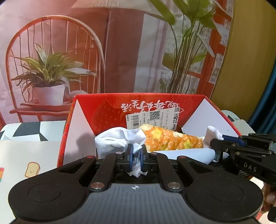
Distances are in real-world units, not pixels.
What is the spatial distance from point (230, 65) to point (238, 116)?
0.935ft

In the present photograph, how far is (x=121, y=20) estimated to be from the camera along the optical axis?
1.067ft

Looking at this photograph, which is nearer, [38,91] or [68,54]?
[68,54]

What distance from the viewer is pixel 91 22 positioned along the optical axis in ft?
1.00

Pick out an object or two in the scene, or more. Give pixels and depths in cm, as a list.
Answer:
- barcode label [153,117]: 30.1 cm
- orange flowered cloth roll [173,140]: 20.5 cm
- red cardboard box [110,103]: 25.7 cm
- long white cloth roll [119,140]: 14.6 cm

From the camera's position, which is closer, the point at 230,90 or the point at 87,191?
the point at 87,191

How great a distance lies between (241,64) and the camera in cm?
43.8

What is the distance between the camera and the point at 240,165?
0.410ft

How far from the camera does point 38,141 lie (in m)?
0.27

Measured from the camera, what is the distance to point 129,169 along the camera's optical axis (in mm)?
95

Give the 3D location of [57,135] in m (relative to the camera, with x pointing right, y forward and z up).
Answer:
(-0.222, 0.303, -0.064)

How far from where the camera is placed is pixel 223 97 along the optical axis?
22.17 inches

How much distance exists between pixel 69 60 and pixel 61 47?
53mm

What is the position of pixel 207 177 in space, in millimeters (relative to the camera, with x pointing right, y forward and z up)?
(40, 60, -37)

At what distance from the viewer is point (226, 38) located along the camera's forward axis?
0.41m

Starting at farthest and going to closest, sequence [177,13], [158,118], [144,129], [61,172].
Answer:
[177,13] > [158,118] > [144,129] > [61,172]

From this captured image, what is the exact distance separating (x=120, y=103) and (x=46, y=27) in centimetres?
35.5

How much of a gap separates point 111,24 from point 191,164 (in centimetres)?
41.0
